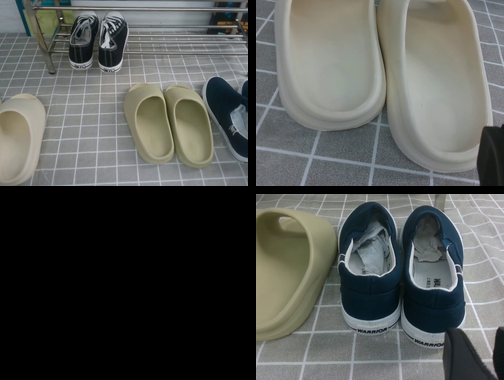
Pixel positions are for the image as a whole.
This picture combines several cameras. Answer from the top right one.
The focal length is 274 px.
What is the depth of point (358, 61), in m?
0.268
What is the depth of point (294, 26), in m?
0.280
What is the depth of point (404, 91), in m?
0.236
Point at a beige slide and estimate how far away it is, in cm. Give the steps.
Pixel: (436, 67)
Edge pixels: (386, 80), (484, 70)
Size in the image = √((484 − 386)² + (80 − 70)²) = 99 px
Real size ≈ 9.6 cm
Depth = focal length × real size ÷ size in the image = 274 × 9.6 ÷ 99 = 26.6 cm
